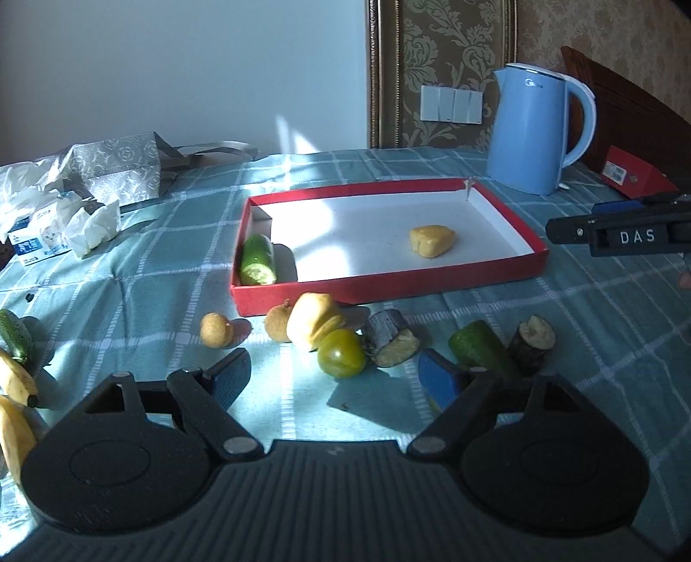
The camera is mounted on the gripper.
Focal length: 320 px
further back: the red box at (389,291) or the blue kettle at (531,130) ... the blue kettle
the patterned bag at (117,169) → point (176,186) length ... 121 mm
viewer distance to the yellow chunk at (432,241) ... 317 mm
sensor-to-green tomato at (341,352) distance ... 209 mm
